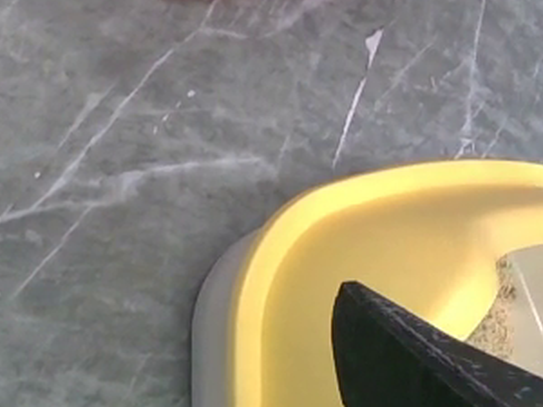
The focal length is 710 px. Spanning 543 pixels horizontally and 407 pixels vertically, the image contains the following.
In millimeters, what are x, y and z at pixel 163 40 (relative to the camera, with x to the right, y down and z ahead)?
(-56, -85, 365)

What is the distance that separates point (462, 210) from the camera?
29.8 cm

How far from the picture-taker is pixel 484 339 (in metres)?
0.477

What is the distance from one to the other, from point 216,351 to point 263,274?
4.0 cm

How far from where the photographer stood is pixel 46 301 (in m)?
0.321

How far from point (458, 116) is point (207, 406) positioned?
274 mm

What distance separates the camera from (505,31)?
526 millimetres

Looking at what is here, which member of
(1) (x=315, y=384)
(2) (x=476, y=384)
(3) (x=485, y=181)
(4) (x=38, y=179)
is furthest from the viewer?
(3) (x=485, y=181)

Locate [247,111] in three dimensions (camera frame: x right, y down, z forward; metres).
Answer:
(-0.014, -0.051, 0.393)

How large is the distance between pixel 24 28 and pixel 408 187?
0.191m

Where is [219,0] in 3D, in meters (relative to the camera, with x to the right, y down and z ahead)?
(-0.029, -0.110, 0.387)

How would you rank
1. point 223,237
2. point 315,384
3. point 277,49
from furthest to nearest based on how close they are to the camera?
point 277,49 → point 223,237 → point 315,384

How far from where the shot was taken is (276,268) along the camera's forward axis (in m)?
0.295

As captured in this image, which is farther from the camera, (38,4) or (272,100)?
(272,100)

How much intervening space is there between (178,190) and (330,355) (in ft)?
0.444

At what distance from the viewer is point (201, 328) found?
0.344m

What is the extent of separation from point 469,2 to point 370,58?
0.104 meters

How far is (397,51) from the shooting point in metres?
0.463

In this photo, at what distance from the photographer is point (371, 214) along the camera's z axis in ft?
1.002

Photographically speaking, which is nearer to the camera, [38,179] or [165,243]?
[38,179]

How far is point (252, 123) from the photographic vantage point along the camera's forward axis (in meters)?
0.395

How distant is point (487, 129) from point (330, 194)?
23.4cm
